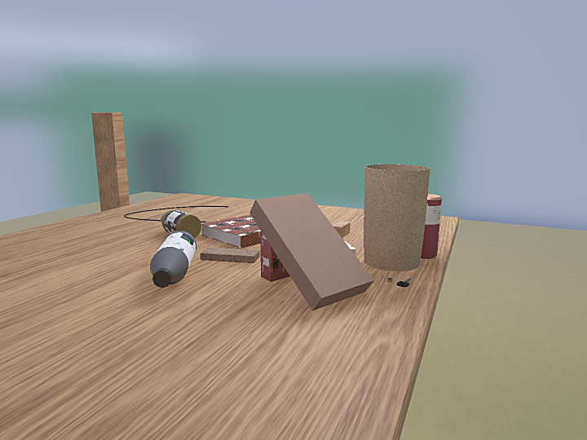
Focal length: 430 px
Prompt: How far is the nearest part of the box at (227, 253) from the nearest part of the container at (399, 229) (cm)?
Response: approximately 22.3 centimetres

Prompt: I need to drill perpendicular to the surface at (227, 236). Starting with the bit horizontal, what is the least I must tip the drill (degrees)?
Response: approximately 1°

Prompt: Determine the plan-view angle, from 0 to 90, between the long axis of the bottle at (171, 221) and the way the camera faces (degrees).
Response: approximately 43°

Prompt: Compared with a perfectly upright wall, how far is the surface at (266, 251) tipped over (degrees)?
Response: approximately 0°

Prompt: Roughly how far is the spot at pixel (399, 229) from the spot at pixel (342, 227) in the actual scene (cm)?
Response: approximately 26.8 centimetres

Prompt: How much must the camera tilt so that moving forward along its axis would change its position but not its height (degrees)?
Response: approximately 13°

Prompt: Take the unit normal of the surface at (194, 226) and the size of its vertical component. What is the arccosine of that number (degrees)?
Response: approximately 90°

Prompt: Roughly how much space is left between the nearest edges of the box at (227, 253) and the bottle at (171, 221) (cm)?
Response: approximately 12.9 centimetres

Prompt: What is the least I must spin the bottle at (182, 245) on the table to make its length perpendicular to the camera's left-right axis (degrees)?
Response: approximately 5°

